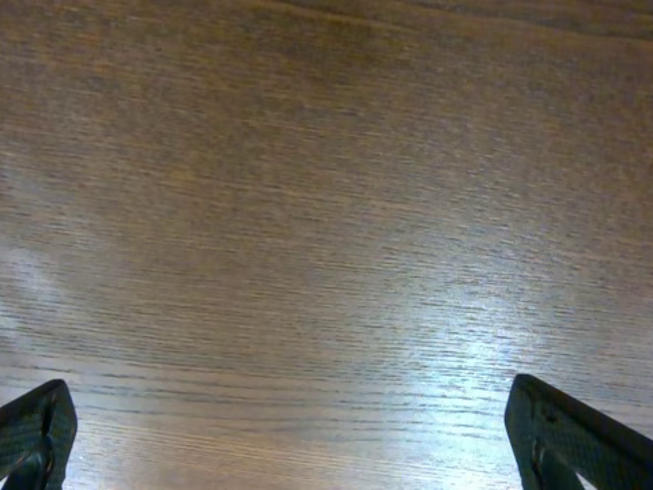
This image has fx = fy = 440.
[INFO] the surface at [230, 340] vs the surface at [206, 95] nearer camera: The surface at [206, 95].
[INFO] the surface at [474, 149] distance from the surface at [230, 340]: 11.5 centimeters.
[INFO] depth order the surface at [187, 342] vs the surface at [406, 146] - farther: The surface at [187, 342].
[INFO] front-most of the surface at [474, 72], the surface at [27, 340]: The surface at [474, 72].
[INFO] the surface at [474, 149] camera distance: 14.6 centimeters.
